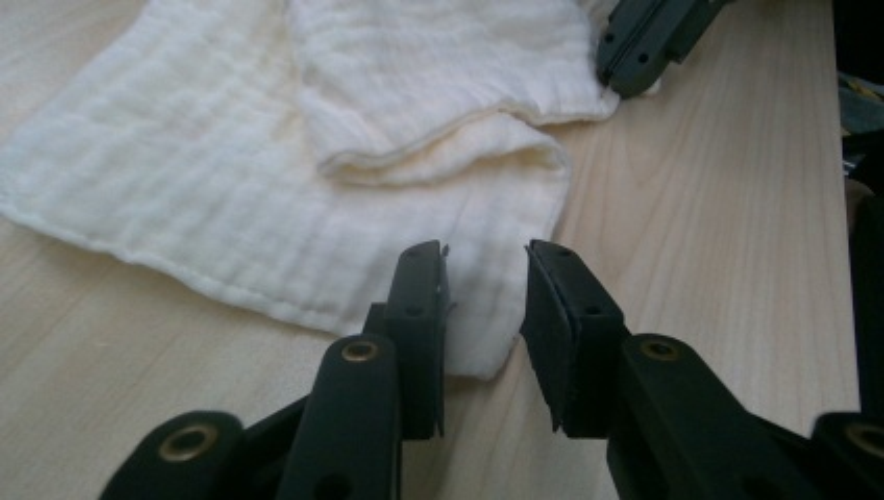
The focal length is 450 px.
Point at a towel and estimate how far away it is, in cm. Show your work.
Position in the image: (280, 140)
Edges: (96, 56), (561, 202)
Size in pixels = √((561 − 96)² + (202 − 56)²) = 487 px
Actual size ≈ 13.7 cm
Distance = focal length × actual size ÷ size in pixels = 450 × 13.7 ÷ 487 = 12.7 cm
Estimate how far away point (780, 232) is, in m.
0.15
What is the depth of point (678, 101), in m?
0.17
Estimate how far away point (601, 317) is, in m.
0.07
